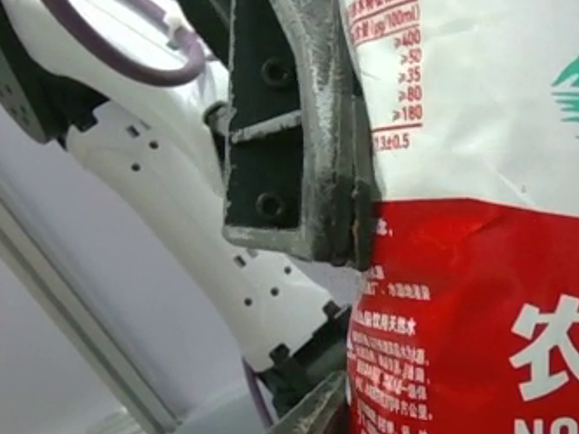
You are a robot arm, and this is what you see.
Give the depth of the point at [245, 431] relative to the camera. (in mm)

737 mm

distance camera the point at [408, 337]
(in mm)

100 mm

Can you tell how far the point at [504, 290] is from the camera? (in mm)

92 mm

What's the z-distance of the point at [321, 70] from the camera? (in mm)

124 mm

